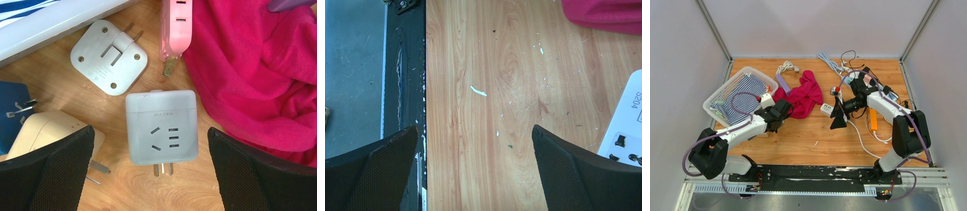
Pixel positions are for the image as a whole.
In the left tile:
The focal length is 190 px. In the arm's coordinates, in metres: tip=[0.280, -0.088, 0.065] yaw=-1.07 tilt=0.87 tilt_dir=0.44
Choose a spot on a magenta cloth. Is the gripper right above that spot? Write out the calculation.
Magenta cloth: pixel (260, 74)
Spot straight below the gripper: (149, 131)
Gap right in the image: about 0.110 m
Gap up in the image: about 0.054 m
Image right, in the arm's axes = (cos(yaw), sin(yaw)) = (cos(-1.07), sin(-1.07)) = (0.480, -0.877)
Image up, in the arm's axes = (-sin(yaw), cos(yaw)) = (0.877, 0.480)
Move = gap right * image right + gap up * image up = 0.110 * (0.480, -0.877) + 0.054 * (0.877, 0.480) = (0.100, -0.071) m
Goal = tip + move = (0.280, -0.088) + (0.100, -0.071) = (0.380, -0.159) m
Length of the move = sqrt(0.100^2 + (-0.071)^2) = 0.123 m
Lined up (within 0.02 m)? 0.123 >= 0.02, so no
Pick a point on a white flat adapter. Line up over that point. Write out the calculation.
White flat adapter: pixel (109, 57)
Spot straight below the gripper: (149, 131)
Gap right in the image: about -0.038 m
Gap up in the image: about 0.065 m
Image right, in the arm's axes = (cos(yaw), sin(yaw)) = (cos(-1.07), sin(-1.07)) = (0.480, -0.877)
Image up, in the arm's axes = (-sin(yaw), cos(yaw)) = (0.877, 0.480)
Move = gap right * image right + gap up * image up = -0.038 * (0.480, -0.877) + 0.065 * (0.877, 0.480) = (0.039, 0.065) m
Goal = tip + move = (0.280, -0.088) + (0.039, 0.065) = (0.319, -0.023) m
Length of the move = sqrt(0.039^2 + 0.065^2) = 0.076 m
Lined up already (within 0.02 m)? 0.076 >= 0.02, so no
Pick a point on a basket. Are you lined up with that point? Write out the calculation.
Basket: pixel (44, 30)
Spot straight below the gripper: (149, 131)
Gap right in the image: about -0.058 m
Gap up in the image: about 0.056 m
Image right, in the arm's axes = (cos(yaw), sin(yaw)) = (cos(-1.07), sin(-1.07)) = (0.480, -0.877)
Image up, in the arm's axes = (-sin(yaw), cos(yaw)) = (0.877, 0.480)
Move = gap right * image right + gap up * image up = -0.058 * (0.480, -0.877) + 0.056 * (0.877, 0.480) = (0.021, 0.078) m
Goal = tip + move = (0.280, -0.088) + (0.021, 0.078) = (0.301, -0.010) m
Length of the move = sqrt(0.021^2 + 0.078^2) = 0.081 m
Lined up (within 0.02 m)? 0.081 >= 0.02, so no
